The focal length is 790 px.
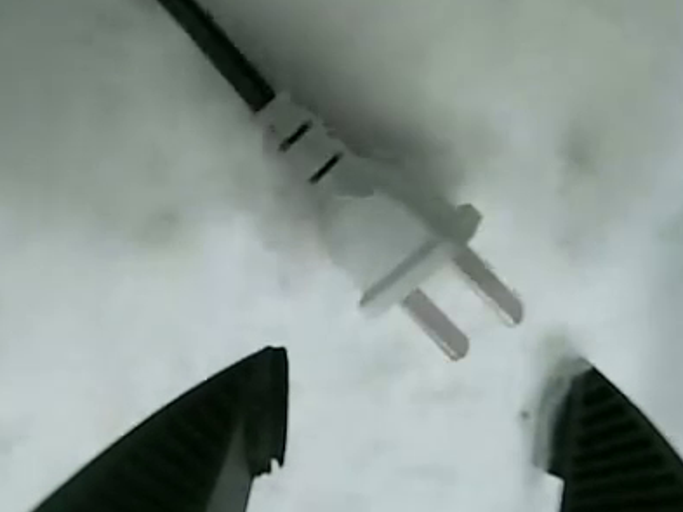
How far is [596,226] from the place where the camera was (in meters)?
0.153

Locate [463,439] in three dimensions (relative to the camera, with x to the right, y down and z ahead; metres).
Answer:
(0.026, 0.039, 0.169)

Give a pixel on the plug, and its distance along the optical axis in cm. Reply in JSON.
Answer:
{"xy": [404, 243], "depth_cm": 13.1}

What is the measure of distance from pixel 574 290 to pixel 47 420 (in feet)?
0.350

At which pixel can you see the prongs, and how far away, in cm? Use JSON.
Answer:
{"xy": [489, 287], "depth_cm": 14.0}

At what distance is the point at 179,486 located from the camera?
0.099m

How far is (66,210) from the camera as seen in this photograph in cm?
13.7

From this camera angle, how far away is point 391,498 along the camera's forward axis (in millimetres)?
173

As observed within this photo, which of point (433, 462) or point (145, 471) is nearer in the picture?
point (145, 471)

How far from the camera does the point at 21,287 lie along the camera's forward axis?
141 mm

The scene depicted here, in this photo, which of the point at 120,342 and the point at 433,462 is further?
the point at 433,462

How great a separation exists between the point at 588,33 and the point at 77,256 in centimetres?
9.8

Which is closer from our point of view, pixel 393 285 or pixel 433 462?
pixel 393 285

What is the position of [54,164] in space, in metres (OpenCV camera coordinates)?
(-0.049, -0.016, 0.133)

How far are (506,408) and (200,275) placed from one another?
7.1cm

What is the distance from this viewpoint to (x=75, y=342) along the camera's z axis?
147mm

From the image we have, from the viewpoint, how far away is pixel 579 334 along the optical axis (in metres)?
0.162

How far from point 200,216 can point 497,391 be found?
7.2 cm

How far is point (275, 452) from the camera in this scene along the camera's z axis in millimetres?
127
